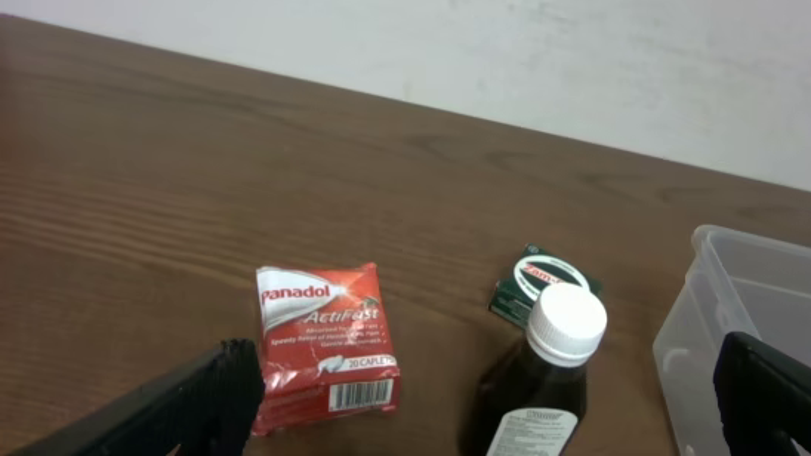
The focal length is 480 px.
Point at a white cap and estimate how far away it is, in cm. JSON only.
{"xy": [567, 316], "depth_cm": 19.5}
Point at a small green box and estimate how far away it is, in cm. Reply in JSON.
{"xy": [540, 270], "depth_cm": 34.9}
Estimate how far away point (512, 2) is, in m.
0.541
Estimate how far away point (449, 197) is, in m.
0.450
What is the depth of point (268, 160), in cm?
43.2
